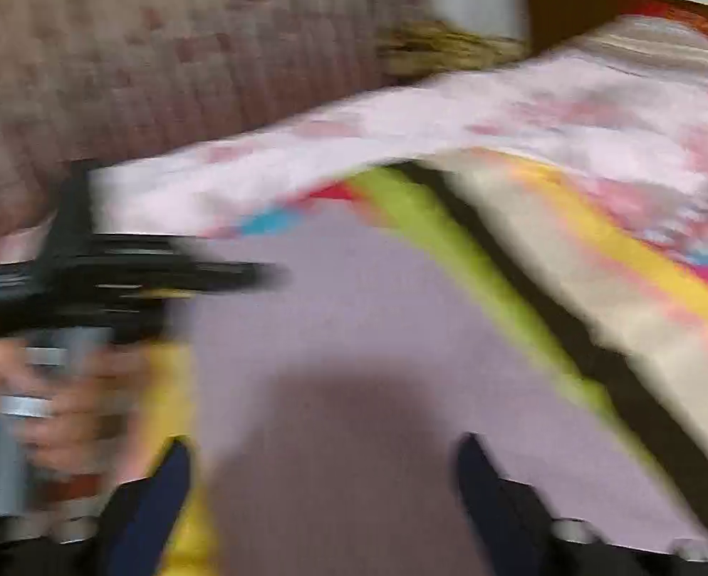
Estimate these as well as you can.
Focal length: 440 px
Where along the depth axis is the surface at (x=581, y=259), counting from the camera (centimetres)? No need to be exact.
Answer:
26 centimetres
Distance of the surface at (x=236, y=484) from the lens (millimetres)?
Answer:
175 millimetres
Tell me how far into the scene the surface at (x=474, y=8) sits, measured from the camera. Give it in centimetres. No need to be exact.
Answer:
175 centimetres
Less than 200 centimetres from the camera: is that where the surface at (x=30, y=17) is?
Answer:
yes
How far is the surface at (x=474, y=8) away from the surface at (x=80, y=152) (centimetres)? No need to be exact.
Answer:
187 centimetres
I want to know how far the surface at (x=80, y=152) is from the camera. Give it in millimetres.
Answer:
1486 millimetres
